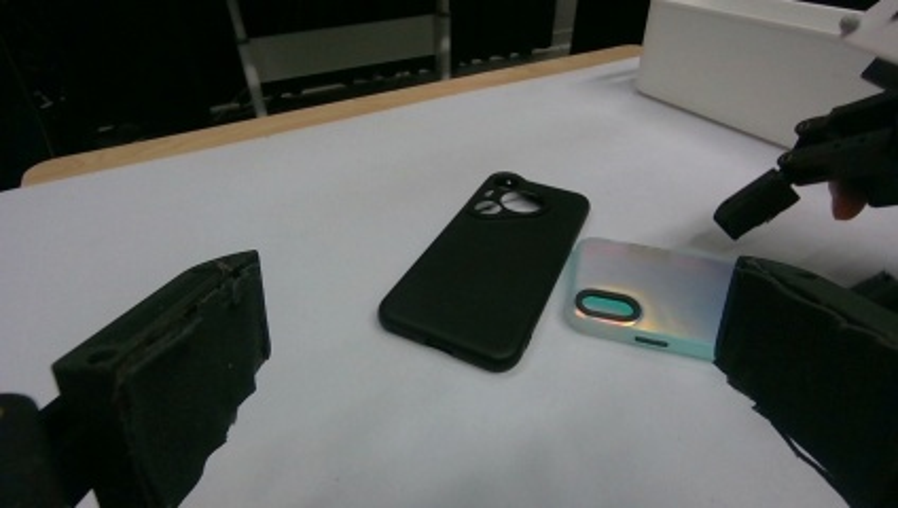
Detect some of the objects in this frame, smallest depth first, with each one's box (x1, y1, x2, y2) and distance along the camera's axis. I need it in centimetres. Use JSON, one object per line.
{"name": "black phone case", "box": [379, 174, 589, 373], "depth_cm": 24.5}
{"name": "iridescent phone case", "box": [565, 239, 733, 360], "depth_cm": 24.5}
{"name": "white box", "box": [637, 0, 879, 146], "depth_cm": 38.5}

